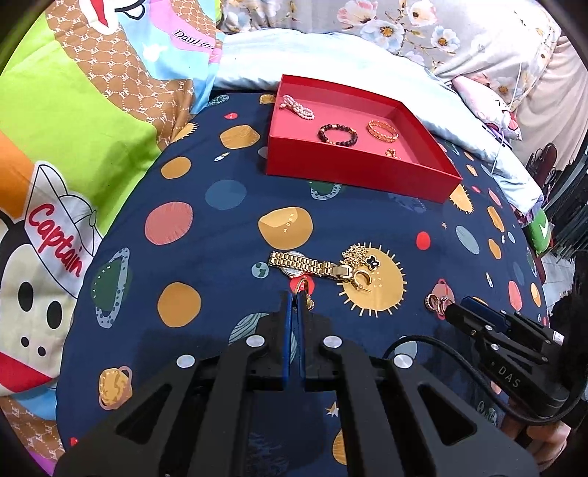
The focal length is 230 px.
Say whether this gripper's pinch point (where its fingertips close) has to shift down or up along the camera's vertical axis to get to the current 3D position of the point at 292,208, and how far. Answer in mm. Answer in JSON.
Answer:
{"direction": "up", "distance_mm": 62}

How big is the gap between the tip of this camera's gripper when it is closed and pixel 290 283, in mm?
44

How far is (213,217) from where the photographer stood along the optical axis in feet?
0.64

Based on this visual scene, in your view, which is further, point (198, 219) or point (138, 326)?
point (198, 219)

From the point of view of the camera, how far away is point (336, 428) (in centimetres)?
11.3

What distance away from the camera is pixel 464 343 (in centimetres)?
16.1

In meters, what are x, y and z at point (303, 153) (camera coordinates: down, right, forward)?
(-0.082, 0.009, 0.210)

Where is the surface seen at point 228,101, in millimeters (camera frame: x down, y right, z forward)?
(-243, -117, 335)

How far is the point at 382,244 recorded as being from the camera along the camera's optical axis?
0.21 m

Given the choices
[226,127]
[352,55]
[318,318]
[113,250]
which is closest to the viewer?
[318,318]

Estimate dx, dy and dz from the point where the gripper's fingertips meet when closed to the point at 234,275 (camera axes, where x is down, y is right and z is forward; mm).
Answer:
(-7, -46, 38)

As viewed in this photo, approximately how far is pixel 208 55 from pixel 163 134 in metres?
0.25

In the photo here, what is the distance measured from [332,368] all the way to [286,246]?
0.421 feet

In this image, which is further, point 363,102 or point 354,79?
point 354,79

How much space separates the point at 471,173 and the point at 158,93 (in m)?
0.60

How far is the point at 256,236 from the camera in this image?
0.621ft

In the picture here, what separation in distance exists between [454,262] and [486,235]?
0.12 metres

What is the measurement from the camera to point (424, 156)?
29.8 centimetres

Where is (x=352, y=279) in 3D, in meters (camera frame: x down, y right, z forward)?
(0.034, 0.049, 0.182)

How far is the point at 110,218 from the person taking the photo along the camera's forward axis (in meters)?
0.18

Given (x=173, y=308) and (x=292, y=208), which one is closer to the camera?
(x=173, y=308)

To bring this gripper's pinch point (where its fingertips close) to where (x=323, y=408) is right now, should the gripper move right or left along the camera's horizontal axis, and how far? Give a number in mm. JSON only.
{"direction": "right", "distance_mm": 20}

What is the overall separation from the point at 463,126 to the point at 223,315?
29.48 inches

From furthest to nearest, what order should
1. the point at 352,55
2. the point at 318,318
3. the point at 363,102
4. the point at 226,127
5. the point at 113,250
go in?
the point at 352,55 → the point at 363,102 → the point at 226,127 → the point at 113,250 → the point at 318,318

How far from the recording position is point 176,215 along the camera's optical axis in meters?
0.19

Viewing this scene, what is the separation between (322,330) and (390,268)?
0.13 metres

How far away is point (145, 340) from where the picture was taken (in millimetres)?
126
